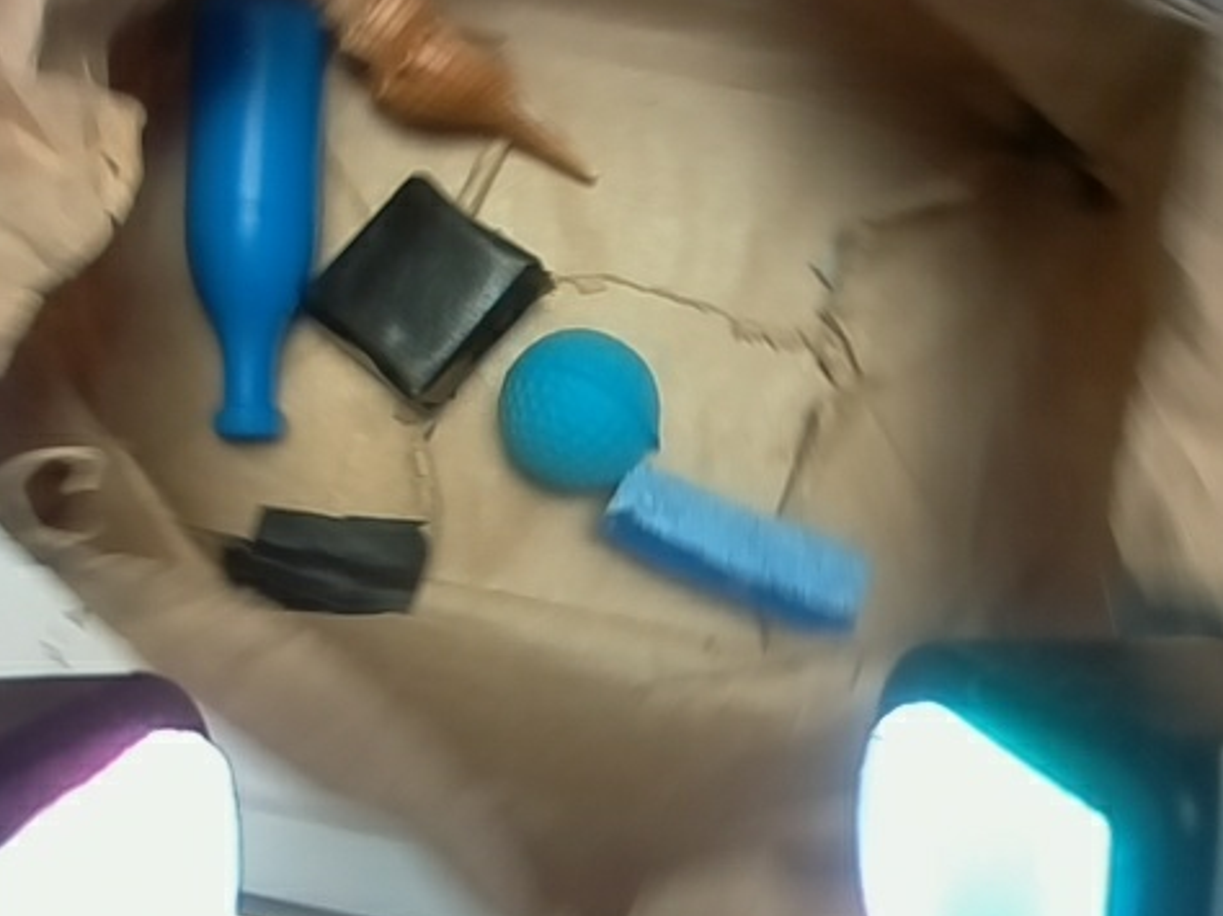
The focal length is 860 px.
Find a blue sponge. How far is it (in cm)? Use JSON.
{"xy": [736, 553], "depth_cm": 21.1}
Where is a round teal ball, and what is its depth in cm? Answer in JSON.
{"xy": [581, 393], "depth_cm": 20.6}
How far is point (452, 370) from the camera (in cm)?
21.4
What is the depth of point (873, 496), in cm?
23.8
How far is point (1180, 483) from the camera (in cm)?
13.9
